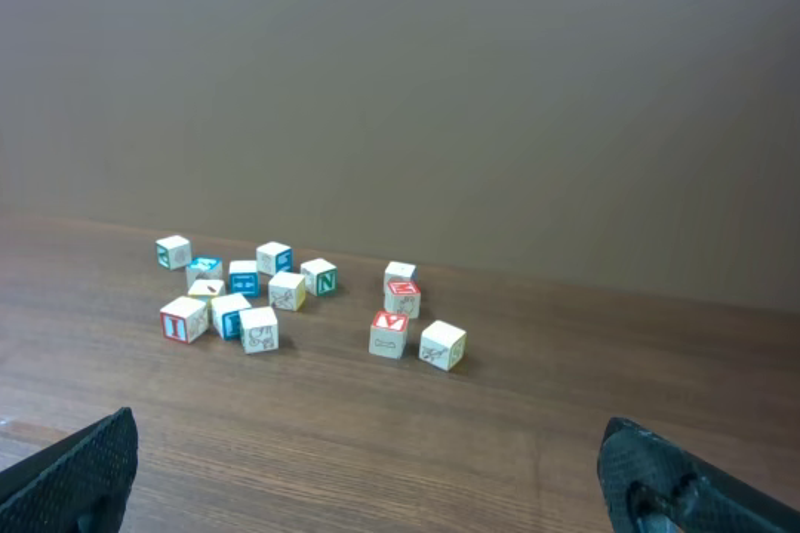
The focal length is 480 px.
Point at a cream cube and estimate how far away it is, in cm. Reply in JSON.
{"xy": [443, 338], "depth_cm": 42.9}
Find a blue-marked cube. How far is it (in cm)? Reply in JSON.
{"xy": [243, 268], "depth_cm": 52.8}
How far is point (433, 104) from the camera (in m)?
0.55
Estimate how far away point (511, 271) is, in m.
0.62
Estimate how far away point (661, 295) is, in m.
0.59
